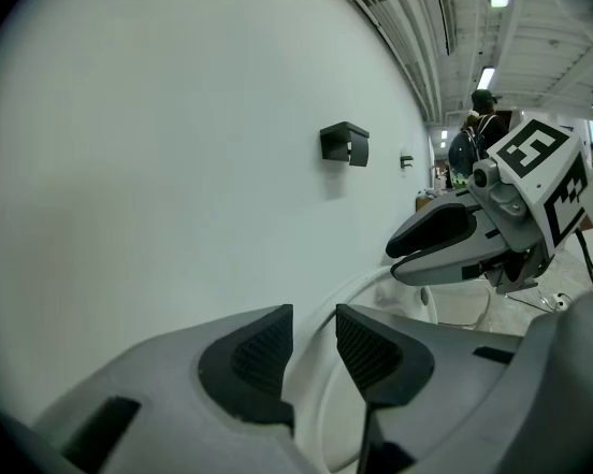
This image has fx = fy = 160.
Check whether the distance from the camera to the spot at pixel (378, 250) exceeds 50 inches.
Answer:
nope
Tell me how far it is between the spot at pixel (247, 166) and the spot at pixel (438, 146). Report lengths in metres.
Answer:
6.971 metres
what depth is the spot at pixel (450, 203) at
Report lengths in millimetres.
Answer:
123 millimetres
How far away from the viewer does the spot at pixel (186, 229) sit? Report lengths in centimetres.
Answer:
27.6 centimetres
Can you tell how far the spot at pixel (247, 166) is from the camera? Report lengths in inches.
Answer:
13.3 inches
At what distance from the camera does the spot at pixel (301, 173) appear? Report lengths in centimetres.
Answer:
44.4 centimetres
